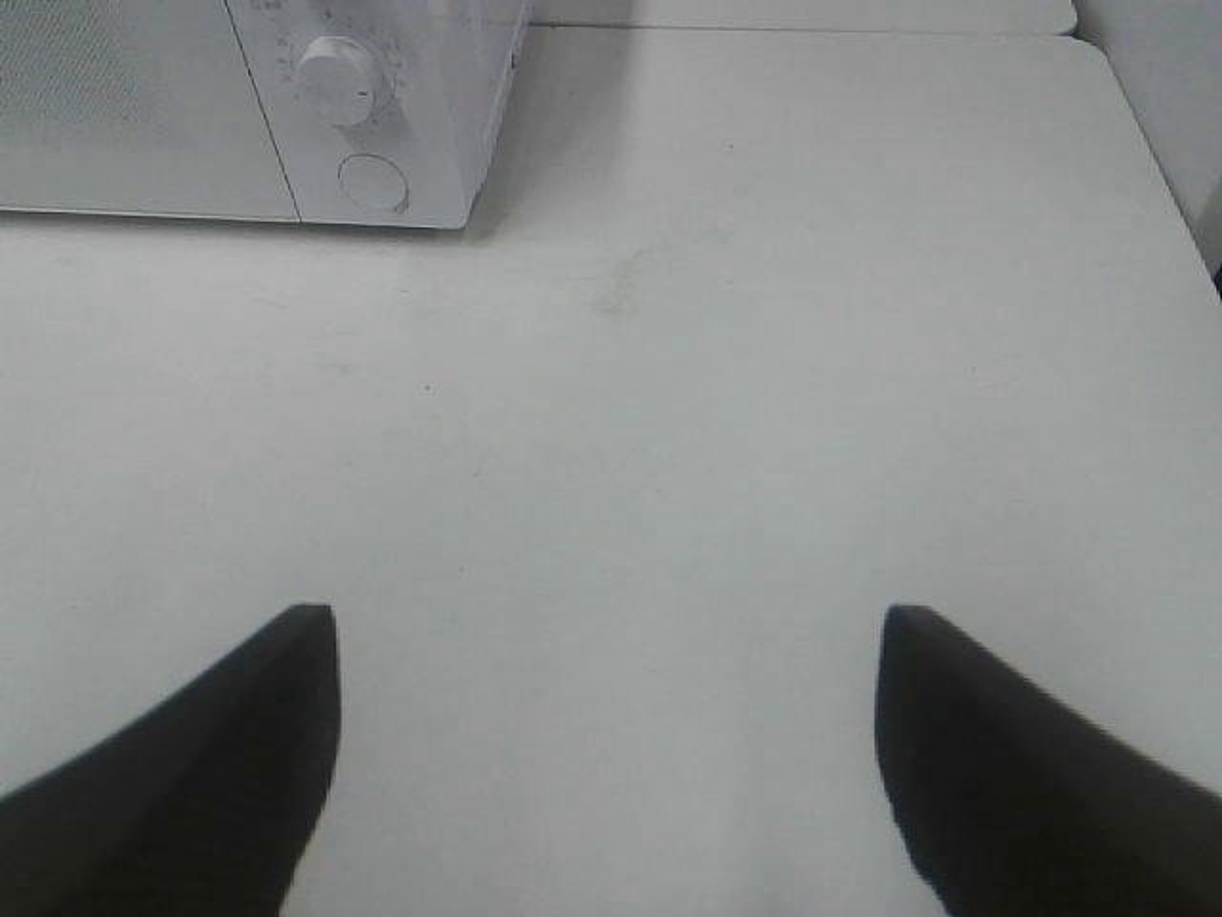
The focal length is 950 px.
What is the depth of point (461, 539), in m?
0.409
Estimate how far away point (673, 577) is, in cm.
39.5
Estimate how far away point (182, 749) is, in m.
0.081
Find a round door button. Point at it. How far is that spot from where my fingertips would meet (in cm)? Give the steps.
Where the fingertips would meet: pixel (612, 670), depth ≈ 12.0 cm
Round door button: pixel (371, 180), depth ≈ 49.5 cm
Ahead = object depth - fingertip depth = 49.5 - 12.0 = 37.5 cm
Right of the fingertips ≈ -12.4 cm
Down from the fingertips ≈ -15.6 cm
Total distance = √(ahead² + right² + down²) = √(37.5² + (-12.4)² + (-15.6)²) = 42.5 cm
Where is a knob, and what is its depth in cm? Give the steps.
Location: (340, 77)
Edge pixels: (314, 107), (369, 51)
Size in the image = √((369 - 314)² + (107 - 51)²) = 78 px
Real size ≈ 3.6 cm
Depth = focal length · real size / size in the image = 950 · 3.6 / 78 = 43.8 cm
